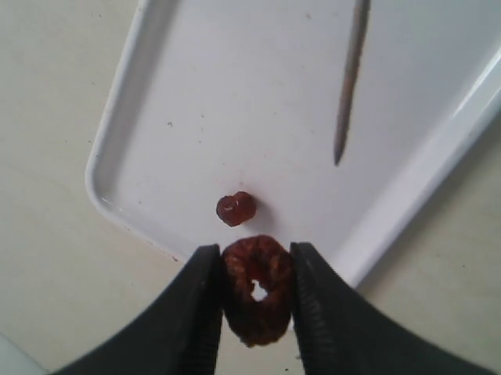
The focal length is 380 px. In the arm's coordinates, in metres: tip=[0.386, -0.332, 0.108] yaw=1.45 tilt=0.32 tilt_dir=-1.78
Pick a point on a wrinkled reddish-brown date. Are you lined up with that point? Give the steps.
Wrinkled reddish-brown date: pixel (256, 258)
Where the gripper would land: (254, 272)
Gap right in the picture ≈ 0.003 m
Gap up in the picture ≈ 0.009 m
Picture right, in the arm's axes = (cos(yaw), sin(yaw)) = (cos(1.45), sin(1.45)) = (0.121, 0.993)
Picture up, in the arm's axes = (-sin(yaw), cos(yaw)) = (-0.993, 0.121)
Move = gap right · picture right + gap up · picture up = 0.003 · (0.121, 0.993) + 0.009 · (-0.993, 0.121) = (-0.009, 0.004) m
Goal = tip + move = (0.386, -0.332) + (-0.009, 0.004) = (0.377, -0.328) m
Distance to move = √((-0.009)² + 0.004²) = 0.010 m
Lined up (within 0.02 m)? 0.010 < 0.02, so yes
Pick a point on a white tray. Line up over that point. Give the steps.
White tray: pixel (221, 105)
Where the gripper would land: (254, 272)
Gap right in the picture ≈ -0.058 m
Gap up in the picture ≈ 0.030 m
Picture right, in the arm's axes = (cos(yaw), sin(yaw)) = (cos(1.45), sin(1.45)) = (0.121, 0.993)
Picture up, in the arm's axes = (-sin(yaw), cos(yaw)) = (-0.993, 0.121)
Move = gap right · picture right + gap up · picture up = -0.058 · (0.121, 0.993) + 0.030 · (-0.993, 0.121) = (-0.037, -0.054) m
Goal = tip + move = (0.386, -0.332) + (-0.037, -0.054) = (0.349, -0.386) m
Distance to move = √((-0.037)² + (-0.054)²) = 0.065 m
Lined up to begin with (within 0.02 m)? 0.065 ≥ 0.02, so no
